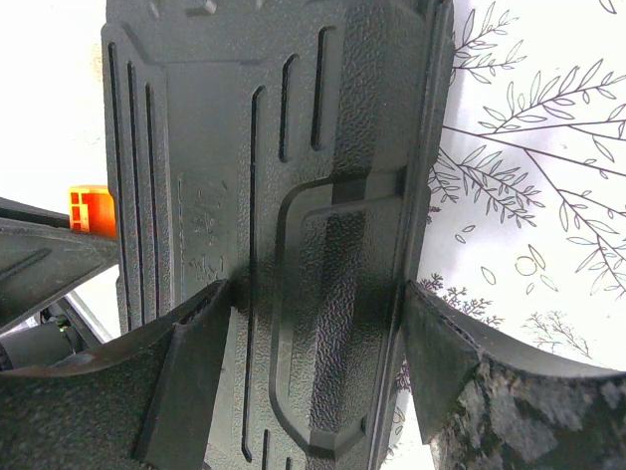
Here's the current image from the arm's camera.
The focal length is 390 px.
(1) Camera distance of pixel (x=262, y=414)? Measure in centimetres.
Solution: About 14.4 centimetres from the camera.
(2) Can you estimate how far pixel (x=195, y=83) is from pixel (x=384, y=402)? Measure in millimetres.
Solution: They're about 137 millimetres apart.
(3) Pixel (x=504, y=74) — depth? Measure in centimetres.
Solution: Its depth is about 13.2 centimetres.
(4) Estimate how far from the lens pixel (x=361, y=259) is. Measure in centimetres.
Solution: 11.5 centimetres, roughly.
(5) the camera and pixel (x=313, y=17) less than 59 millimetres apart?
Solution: No
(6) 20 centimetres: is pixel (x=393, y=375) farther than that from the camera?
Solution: No
